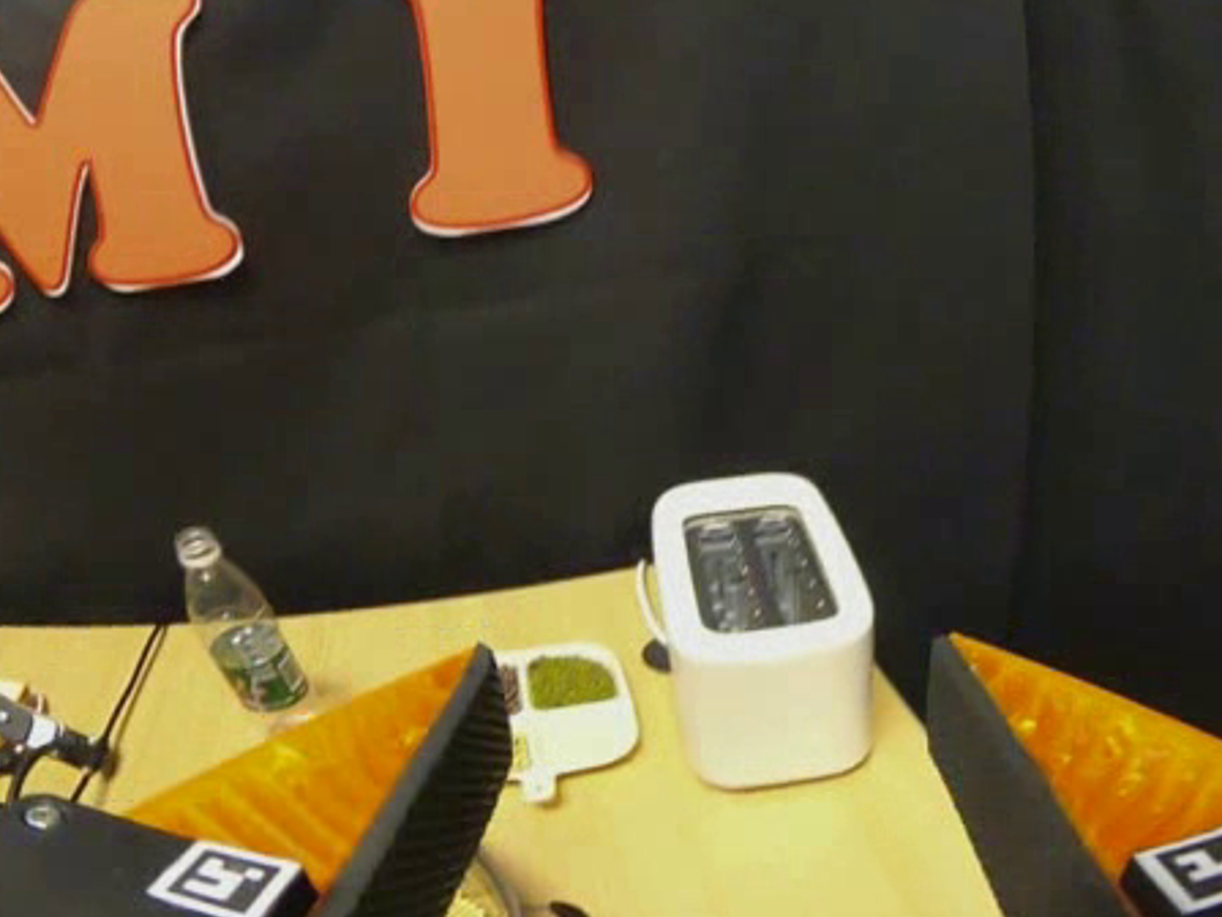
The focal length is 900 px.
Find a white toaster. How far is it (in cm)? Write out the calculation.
Location: (756, 607)
Opposite edges: (663, 643), (871, 613)
Size in the image = √((871 − 663)² + (643 − 613)²) = 210 px
True size ≈ 11.1 cm
Distance from the camera = focal length × true size ÷ size in the image = 900 × 11.1 ÷ 210 = 47.6 cm
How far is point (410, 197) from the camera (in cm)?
69.6
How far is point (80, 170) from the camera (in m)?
0.614
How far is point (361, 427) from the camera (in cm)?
75.7
